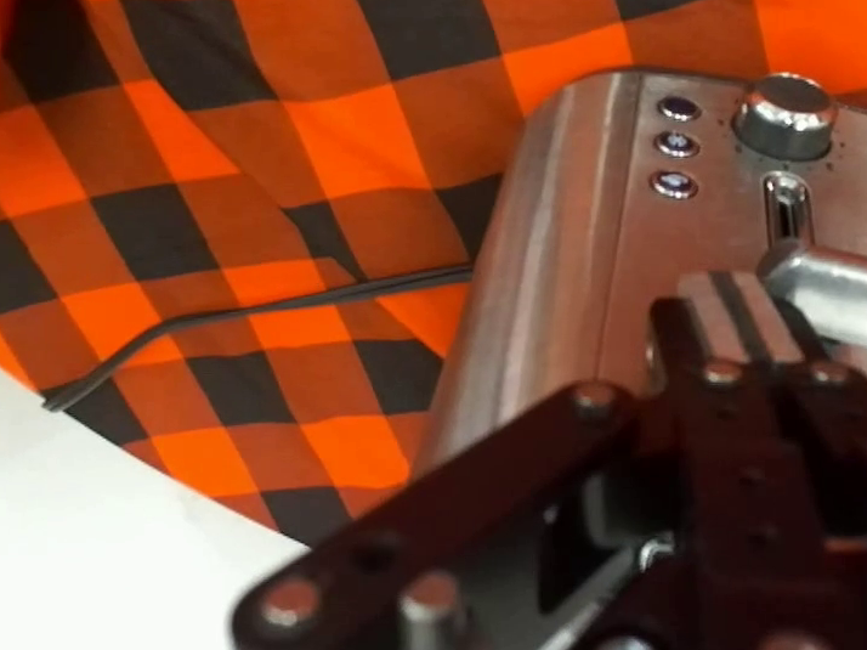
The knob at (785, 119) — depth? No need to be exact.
~23 cm.
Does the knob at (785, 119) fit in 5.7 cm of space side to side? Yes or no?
Yes.
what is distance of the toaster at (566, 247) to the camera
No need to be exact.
~21 cm.
